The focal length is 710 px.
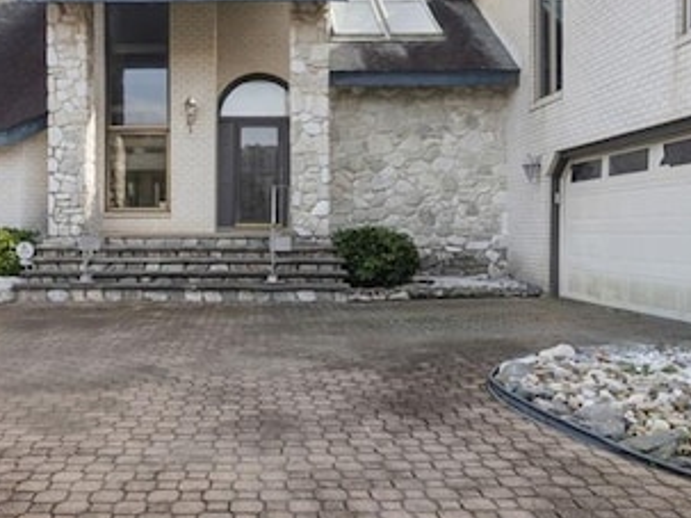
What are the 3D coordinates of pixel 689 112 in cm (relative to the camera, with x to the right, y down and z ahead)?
(345, -152, 767)

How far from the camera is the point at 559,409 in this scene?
189 inches

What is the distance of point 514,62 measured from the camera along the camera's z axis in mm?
12594

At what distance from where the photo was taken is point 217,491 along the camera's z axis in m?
3.41

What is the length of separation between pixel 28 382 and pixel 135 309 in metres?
3.84

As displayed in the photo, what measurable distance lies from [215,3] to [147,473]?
34.1 feet

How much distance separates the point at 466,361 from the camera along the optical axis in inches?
251

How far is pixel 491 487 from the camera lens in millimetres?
3634

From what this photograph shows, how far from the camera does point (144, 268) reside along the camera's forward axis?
10.4 m

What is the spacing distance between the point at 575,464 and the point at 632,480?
11.0 inches

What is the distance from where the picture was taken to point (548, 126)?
36.7ft

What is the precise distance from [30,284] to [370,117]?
6.46m

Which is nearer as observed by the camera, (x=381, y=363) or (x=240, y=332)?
(x=381, y=363)

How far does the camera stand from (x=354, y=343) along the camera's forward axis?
7.16 meters

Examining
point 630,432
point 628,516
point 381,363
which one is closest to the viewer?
point 628,516

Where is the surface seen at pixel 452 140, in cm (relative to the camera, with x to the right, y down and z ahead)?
(186, -216, 1293)

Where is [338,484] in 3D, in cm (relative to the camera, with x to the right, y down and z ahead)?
(-6, 109, 358)

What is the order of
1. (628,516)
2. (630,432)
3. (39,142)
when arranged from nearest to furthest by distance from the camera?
(628,516)
(630,432)
(39,142)

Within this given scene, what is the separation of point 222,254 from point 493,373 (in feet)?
19.7

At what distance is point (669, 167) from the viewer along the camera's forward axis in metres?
8.48

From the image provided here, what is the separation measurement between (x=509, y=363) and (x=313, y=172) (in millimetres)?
6238

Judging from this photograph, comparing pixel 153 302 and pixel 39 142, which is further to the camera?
pixel 39 142

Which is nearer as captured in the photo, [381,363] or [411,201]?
[381,363]
